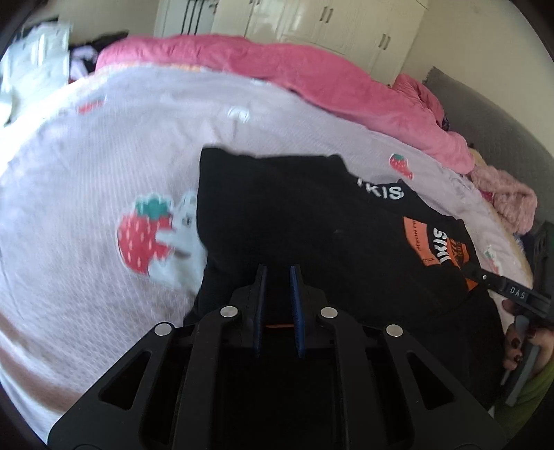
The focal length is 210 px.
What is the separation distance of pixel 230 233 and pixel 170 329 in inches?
3.15

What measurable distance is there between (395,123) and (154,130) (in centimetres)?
49.1

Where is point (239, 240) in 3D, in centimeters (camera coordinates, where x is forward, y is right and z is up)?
(13.4, -2.3, -1.2)

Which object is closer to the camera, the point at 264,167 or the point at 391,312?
the point at 391,312

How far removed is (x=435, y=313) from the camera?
0.143 metres

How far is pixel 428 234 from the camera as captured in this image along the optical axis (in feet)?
0.744

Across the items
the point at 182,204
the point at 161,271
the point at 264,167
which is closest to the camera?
the point at 161,271

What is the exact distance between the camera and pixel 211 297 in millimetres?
110

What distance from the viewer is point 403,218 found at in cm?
23.4

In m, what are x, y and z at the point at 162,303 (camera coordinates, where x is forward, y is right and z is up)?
(0.110, -0.070, -0.051)

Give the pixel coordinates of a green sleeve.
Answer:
(532, 391)

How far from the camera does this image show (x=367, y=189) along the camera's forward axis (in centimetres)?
25.2

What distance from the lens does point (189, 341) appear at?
0.064 meters

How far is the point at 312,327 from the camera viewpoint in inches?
2.76

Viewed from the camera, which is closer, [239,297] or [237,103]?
[239,297]

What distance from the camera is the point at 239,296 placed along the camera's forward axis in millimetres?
90

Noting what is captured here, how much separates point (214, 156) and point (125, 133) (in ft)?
0.447
